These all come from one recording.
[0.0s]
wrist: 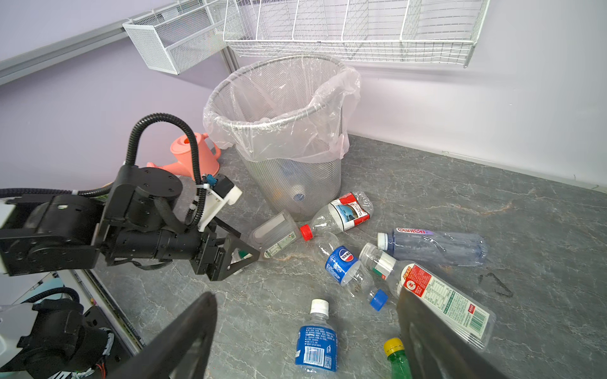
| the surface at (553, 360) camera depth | 307mm |
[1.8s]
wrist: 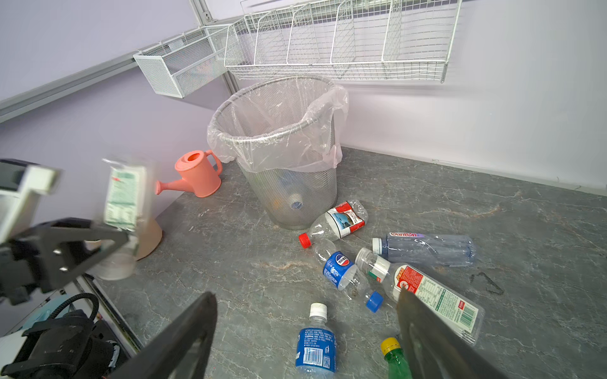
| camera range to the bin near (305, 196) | 474mm |
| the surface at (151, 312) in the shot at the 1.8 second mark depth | 486mm |
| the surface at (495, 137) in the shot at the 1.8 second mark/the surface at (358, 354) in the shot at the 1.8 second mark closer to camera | the surface at (358, 354) in the shot at the 1.8 second mark |
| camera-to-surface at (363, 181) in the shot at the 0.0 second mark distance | 582mm |
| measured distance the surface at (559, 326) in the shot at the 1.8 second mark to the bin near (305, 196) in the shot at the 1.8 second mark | 461mm |
